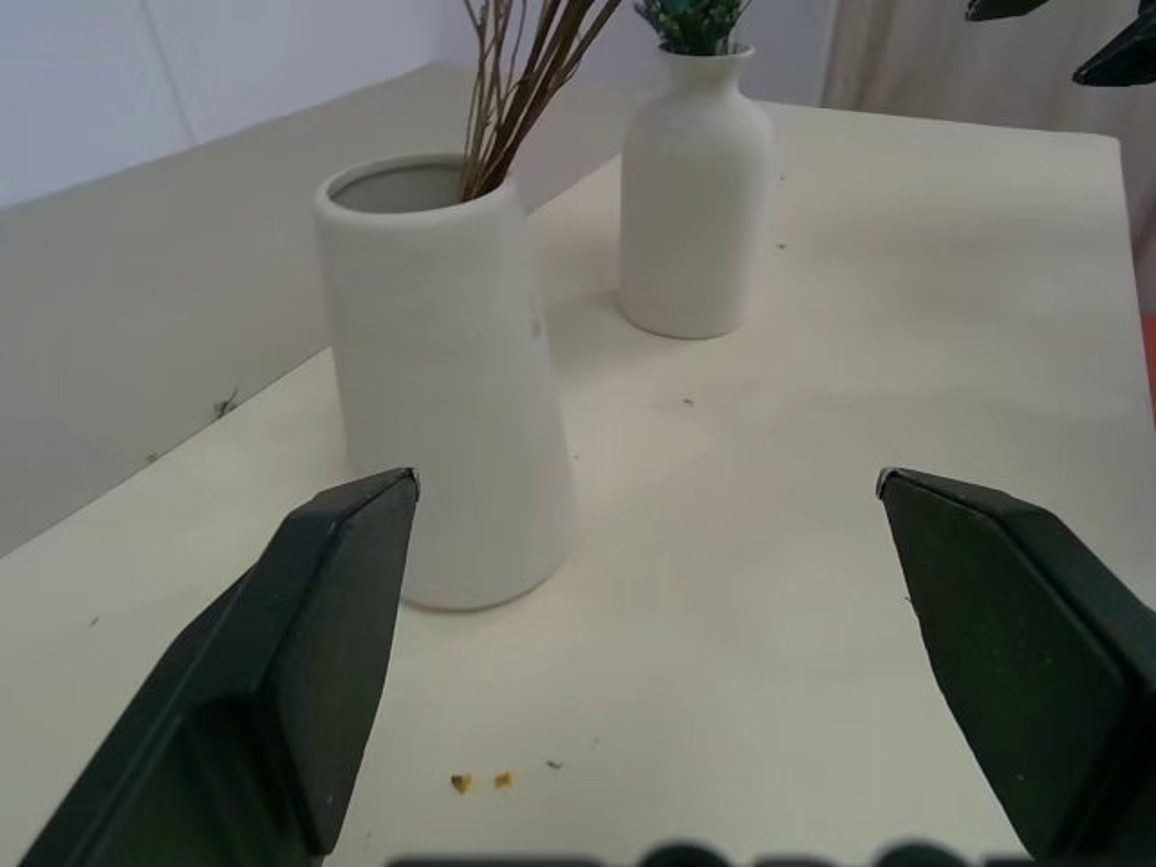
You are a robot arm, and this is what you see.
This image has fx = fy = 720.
The physical length of the cone vase at pixel (454,380) comes to roughly 5.9 in.
To fit around the cone vase at pixel (454,380), the fingers should spread 2.6 in.
The cone vase at pixel (454,380) sits 7.9 in from the camera.
